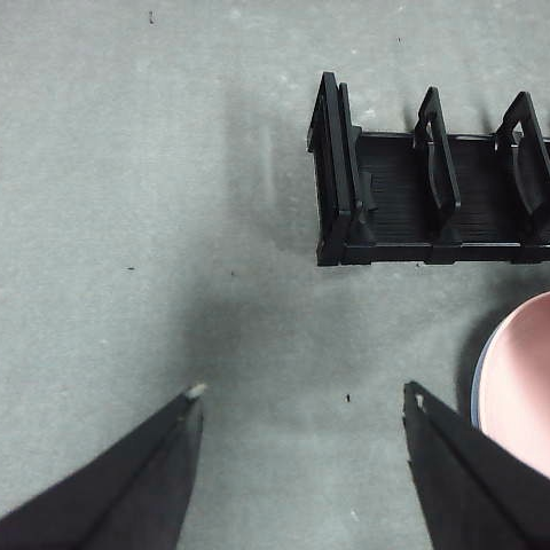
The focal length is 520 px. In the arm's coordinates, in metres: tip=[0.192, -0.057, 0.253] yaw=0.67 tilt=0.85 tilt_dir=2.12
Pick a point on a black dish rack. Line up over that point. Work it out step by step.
Black dish rack: pixel (480, 195)
Spot straight below the gripper: (256, 494)
Offset right in the image ≈ 0.174 m
Offset up in the image ≈ 0.227 m
Image right, in the arm's axes = (cos(yaw), sin(yaw)) = (cos(0.67), sin(0.67)) = (0.784, 0.621)
Image up, in the arm's axes = (-sin(yaw), cos(yaw)) = (-0.621, 0.784)
Move = offset right * image right + offset up * image up = 0.174 * (0.784, 0.621) + 0.227 * (-0.621, 0.784) = (-0.005, 0.286) m
Goal = tip + move = (0.192, -0.057) + (-0.005, 0.286) = (0.187, 0.229) m
Distance to move = sqrt((-0.005)^2 + 0.286^2) = 0.286 m
Lined up already (within 0.02 m)? 0.286 >= 0.02, so no
